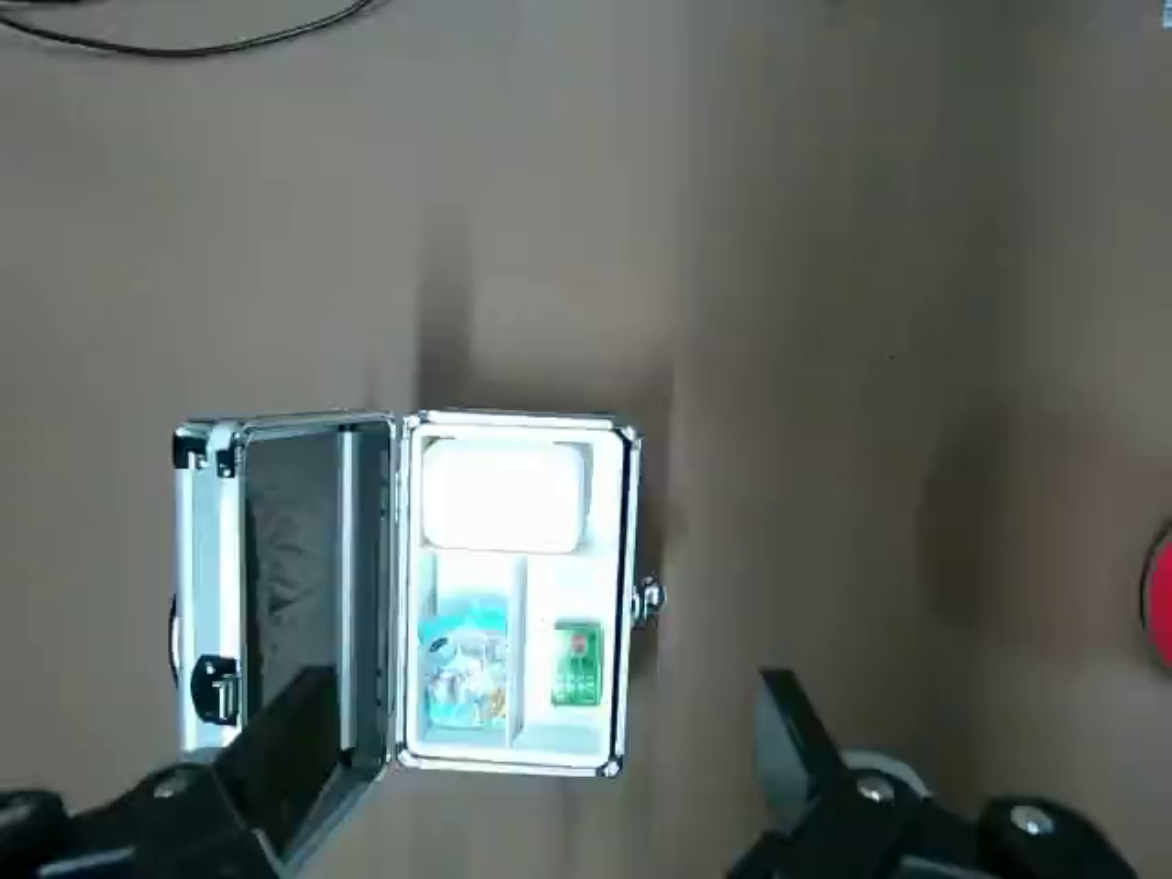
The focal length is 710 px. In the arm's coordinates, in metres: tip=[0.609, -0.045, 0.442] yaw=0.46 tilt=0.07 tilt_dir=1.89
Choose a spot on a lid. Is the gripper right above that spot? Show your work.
Lid: at (282, 495)
Spot straight below the gripper: (580, 494)
Offset right in the image ≈ -0.167 m
Offset up in the image ≈ 0.009 m
Image right, in the arm's axes = (cos(yaw), sin(yaw)) = (cos(0.46), sin(0.46)) = (0.896, 0.444)
Image up, in the arm's axes = (-sin(yaw), cos(yaw)) = (-0.444, 0.896)
Move = offset right * image right + offset up * image up = -0.167 * (0.896, 0.444) + 0.009 * (-0.444, 0.896) = (-0.154, -0.066) m
New position = tip + move = (0.609, -0.045) + (-0.154, -0.066) = (0.455, -0.111) m
Length of the move = sqrt((-0.154)^2 + (-0.066)^2) = 0.168 m
Lined up (within 0.02 m)? 0.168 >= 0.02, so no
